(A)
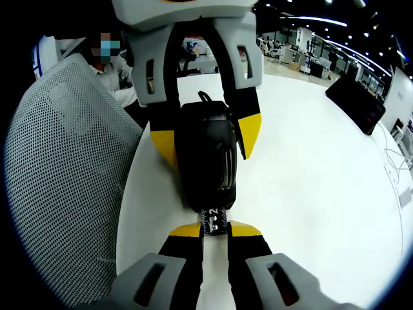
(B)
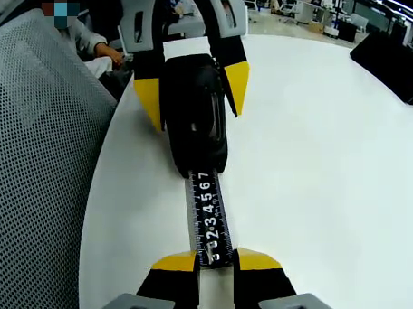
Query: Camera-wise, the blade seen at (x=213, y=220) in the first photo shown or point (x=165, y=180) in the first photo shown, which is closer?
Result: The blade seen at (x=213, y=220) in the first photo shown.
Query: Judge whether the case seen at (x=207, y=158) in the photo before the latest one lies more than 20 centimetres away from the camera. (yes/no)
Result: No.
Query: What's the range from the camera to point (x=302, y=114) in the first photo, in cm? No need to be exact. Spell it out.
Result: Twenty-four centimetres.
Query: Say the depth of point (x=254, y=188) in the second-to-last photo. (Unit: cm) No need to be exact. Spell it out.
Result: Fifteen centimetres.
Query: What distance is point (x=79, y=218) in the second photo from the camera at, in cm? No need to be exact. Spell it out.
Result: Sixteen centimetres.
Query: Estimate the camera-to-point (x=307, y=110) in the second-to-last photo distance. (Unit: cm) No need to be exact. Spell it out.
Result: Twenty-five centimetres.
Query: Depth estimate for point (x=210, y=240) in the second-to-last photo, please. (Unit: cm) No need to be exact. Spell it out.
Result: Eleven centimetres.
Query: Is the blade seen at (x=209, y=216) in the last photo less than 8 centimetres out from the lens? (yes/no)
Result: No.
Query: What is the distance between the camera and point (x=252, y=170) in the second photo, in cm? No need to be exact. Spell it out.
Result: Seventeen centimetres.
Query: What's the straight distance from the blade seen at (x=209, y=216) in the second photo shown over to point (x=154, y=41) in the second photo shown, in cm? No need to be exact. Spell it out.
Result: Fourteen centimetres.
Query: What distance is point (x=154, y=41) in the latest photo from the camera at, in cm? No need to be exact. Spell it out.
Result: Thirteen centimetres.
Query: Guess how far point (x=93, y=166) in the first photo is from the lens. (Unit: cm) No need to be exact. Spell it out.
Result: Thirteen centimetres.
